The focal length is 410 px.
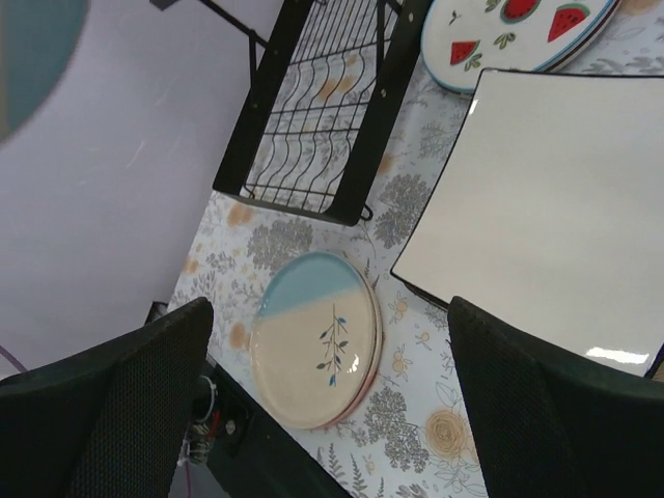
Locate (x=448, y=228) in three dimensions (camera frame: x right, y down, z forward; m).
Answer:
(0.105, -0.022, 0.369)

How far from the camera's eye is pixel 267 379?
0.526 meters

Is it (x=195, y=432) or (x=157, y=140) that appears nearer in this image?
(x=195, y=432)

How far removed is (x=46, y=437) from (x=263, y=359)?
1.607 feet

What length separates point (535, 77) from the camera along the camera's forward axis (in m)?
0.343

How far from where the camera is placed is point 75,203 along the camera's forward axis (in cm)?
70.5

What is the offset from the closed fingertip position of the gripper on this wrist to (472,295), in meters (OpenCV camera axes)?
(0.118, 0.015, 0.189)

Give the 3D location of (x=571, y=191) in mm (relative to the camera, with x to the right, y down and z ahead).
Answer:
(180, -47, 305)

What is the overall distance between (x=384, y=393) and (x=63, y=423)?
1.244ft

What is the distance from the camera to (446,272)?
35.9 centimetres

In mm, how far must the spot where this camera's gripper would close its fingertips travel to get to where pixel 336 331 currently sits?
318

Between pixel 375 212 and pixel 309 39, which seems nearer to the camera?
pixel 375 212

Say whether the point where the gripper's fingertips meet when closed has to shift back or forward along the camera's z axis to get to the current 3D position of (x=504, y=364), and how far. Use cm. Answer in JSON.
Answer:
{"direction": "back", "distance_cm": 5.1}

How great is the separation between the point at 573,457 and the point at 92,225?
0.818 meters

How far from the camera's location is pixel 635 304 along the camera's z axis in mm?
257

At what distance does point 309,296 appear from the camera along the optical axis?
505 millimetres

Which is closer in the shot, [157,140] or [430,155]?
[430,155]

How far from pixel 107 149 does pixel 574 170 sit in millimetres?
720

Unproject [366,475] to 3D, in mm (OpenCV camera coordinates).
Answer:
(34, 222, 404)

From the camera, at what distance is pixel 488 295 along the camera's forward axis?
329mm

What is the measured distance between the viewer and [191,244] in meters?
0.855

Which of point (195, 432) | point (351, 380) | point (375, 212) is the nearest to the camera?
point (351, 380)

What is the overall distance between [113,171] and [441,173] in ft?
1.995

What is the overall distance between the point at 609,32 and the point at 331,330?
39.0 centimetres

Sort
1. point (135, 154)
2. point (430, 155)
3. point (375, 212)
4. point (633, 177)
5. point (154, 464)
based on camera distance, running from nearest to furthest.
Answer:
point (154, 464) < point (633, 177) < point (430, 155) < point (375, 212) < point (135, 154)

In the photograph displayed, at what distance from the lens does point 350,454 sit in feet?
1.391

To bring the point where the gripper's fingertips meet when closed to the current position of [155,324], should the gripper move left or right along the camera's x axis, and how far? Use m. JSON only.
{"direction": "left", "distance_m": 0.047}
